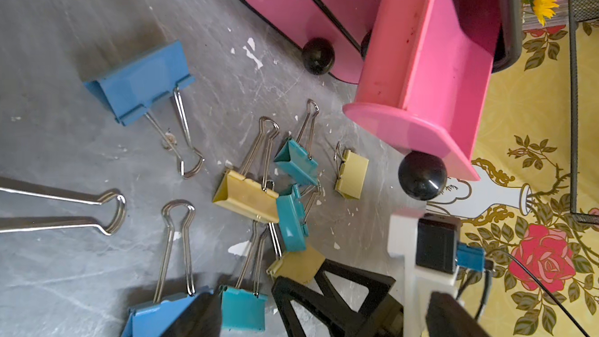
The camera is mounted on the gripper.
In the left-right direction, how far is the gold binder clip at (247, 197) from the fingers? No need to be exact. From here, 56 mm left.
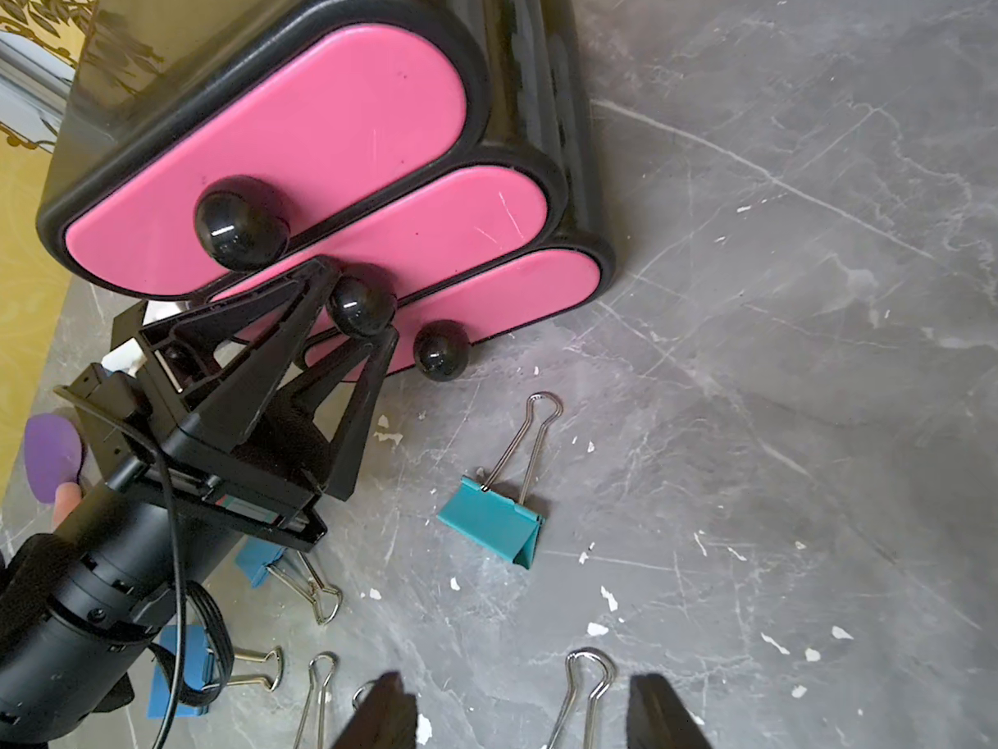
In the left-right direction, how far is the black knob at (441, 348) from the fingers? No need to be exact. From here, 37 mm left.
